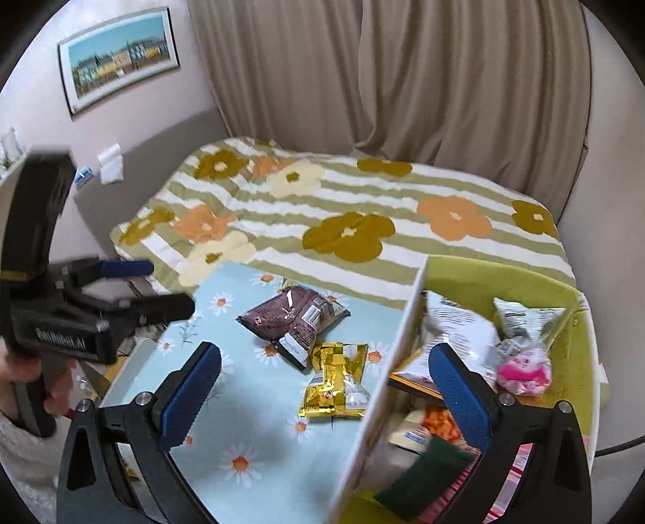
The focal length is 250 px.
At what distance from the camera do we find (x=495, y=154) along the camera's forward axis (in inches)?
37.17

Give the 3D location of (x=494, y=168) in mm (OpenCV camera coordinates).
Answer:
(902, -568, 1007)

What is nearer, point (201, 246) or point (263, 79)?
point (201, 246)

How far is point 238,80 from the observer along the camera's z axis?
1149 mm

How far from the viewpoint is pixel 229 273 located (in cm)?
48.5

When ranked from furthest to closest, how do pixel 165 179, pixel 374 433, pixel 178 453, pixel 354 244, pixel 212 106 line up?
pixel 212 106, pixel 165 179, pixel 354 244, pixel 178 453, pixel 374 433

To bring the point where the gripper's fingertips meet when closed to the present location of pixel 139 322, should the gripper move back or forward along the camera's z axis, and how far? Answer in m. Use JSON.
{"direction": "back", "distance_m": 0.038}

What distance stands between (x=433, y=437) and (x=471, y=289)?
0.638 feet

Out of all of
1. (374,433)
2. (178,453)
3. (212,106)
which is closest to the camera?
(374,433)

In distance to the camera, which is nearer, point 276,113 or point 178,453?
point 178,453

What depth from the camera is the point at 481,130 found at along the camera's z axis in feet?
2.919

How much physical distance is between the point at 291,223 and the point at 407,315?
2.337 feet

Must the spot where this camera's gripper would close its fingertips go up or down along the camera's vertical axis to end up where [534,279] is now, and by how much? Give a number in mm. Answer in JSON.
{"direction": "up", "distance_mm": 30}

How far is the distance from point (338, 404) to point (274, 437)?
4.03 inches

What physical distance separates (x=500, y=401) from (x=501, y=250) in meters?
0.816

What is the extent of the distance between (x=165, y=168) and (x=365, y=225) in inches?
45.66

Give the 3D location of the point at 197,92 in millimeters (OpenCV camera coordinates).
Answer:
(-845, -1202, 1137)

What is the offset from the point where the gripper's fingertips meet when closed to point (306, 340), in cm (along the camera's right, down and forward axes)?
(-2.6, 5.0, 18.8)

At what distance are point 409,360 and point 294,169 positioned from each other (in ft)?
3.659

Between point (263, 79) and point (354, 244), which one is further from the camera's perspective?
point (263, 79)

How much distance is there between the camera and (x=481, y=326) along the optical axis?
0.204 meters

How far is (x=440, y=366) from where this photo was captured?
0.099 meters

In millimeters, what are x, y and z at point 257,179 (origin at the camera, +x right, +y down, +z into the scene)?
(-344, -482, 1160)

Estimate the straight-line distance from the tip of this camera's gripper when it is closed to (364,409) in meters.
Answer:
0.177

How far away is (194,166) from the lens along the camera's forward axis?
1.143 m

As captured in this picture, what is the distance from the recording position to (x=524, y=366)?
19.3 centimetres

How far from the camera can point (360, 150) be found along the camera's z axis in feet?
4.162
